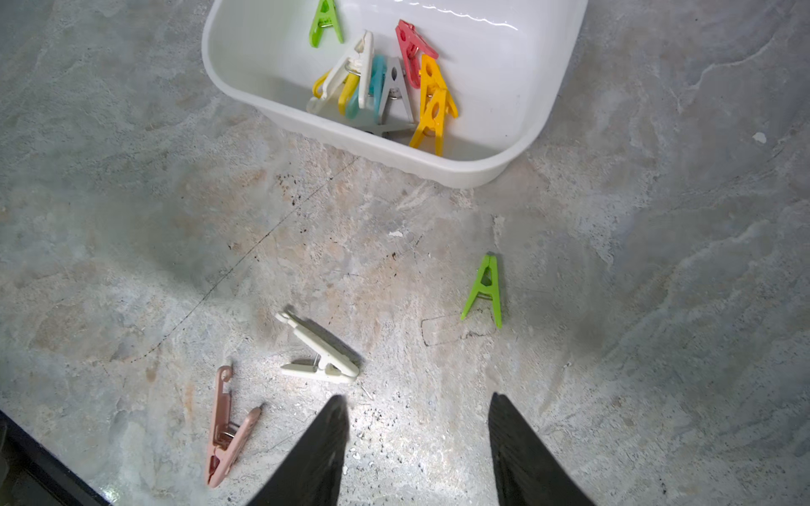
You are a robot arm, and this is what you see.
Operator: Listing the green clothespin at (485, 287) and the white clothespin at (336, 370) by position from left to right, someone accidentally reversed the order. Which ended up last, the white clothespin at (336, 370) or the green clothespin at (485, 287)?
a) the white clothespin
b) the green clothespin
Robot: a
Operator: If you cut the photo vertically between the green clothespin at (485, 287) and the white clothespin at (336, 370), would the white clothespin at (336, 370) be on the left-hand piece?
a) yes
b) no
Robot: a
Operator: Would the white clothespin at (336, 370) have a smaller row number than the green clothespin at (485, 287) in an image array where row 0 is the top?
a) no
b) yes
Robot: a
